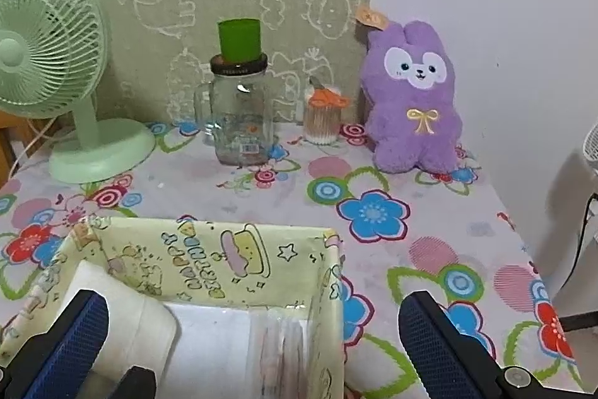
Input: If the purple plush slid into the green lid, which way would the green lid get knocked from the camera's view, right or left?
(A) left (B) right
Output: (A)
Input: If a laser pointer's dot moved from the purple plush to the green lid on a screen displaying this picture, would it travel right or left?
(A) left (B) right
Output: (A)
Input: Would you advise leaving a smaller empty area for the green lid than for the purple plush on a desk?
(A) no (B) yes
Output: (B)
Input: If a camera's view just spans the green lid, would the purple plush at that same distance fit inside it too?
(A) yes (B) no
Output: (B)
